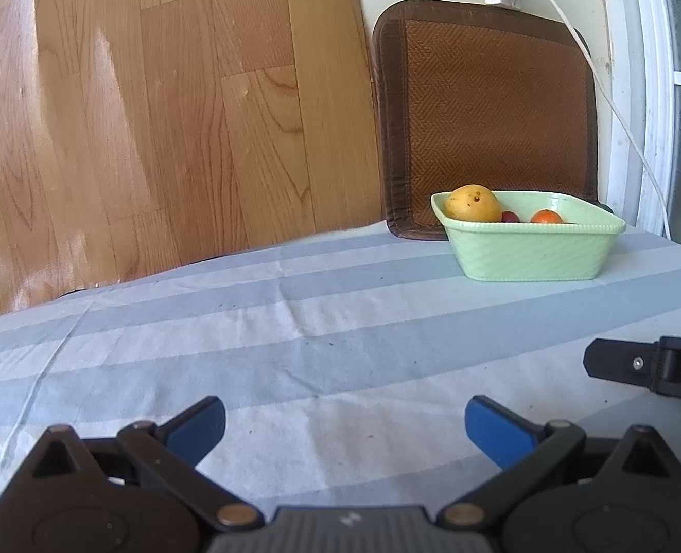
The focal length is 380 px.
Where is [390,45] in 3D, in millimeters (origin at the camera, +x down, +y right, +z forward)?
(-277, 57, 395)

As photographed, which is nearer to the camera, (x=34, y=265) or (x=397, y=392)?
(x=397, y=392)

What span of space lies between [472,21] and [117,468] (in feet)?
1.79

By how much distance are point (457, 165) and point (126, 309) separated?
0.44m

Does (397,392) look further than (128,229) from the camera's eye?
No

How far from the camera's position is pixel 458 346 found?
0.23m

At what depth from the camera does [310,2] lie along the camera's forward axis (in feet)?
1.24

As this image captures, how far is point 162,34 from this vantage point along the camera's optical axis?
1.183ft

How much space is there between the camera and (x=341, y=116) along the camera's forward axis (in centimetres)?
44.6

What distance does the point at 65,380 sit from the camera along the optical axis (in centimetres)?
23.1

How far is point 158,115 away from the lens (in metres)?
0.40

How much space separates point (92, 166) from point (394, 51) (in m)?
0.40

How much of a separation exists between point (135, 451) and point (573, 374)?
0.719 ft

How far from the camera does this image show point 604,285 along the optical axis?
11.15 inches

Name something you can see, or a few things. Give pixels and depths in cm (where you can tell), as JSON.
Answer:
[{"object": "pale green dish", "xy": [531, 254], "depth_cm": 28.7}, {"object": "white cable", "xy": [626, 130]}, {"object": "small red fruit", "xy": [511, 217]}, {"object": "yellow pear-like fruit", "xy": [472, 202], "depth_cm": 37.6}, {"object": "wood-pattern sheet", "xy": [109, 136], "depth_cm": 39.3}, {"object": "brown woven mat", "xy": [484, 111], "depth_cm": 46.2}]

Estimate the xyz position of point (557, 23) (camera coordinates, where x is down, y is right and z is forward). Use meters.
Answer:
(-0.391, 0.319, 0.415)

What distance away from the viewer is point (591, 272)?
29.1 cm

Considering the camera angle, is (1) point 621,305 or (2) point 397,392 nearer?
(2) point 397,392
